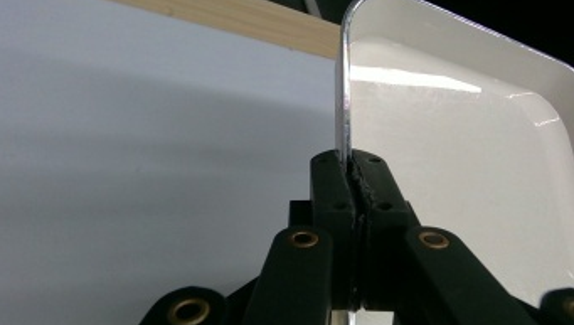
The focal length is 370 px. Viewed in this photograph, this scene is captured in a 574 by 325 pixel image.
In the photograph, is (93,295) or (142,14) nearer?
(93,295)

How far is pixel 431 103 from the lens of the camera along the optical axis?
6.53 inches

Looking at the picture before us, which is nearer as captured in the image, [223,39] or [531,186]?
[531,186]

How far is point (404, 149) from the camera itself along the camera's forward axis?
149 millimetres

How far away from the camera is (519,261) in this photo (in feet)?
0.524

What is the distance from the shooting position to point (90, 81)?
9.50 inches

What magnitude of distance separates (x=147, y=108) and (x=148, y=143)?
0.028 metres

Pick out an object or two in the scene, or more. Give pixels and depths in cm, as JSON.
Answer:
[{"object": "plate", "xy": [478, 150], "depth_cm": 16.9}]

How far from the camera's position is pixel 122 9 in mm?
283

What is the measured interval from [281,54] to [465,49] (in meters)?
0.213

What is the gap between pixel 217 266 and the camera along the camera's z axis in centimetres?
22.5

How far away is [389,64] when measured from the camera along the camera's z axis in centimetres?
16.4

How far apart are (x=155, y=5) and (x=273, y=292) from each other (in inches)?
12.53

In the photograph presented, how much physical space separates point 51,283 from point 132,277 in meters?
0.035

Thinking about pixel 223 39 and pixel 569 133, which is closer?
pixel 569 133

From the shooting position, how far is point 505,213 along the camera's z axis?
6.44 inches

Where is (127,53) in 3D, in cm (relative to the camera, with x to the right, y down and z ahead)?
(-11.3, -7.8, 26.6)

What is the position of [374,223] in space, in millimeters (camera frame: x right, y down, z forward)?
(18, 13, 75)
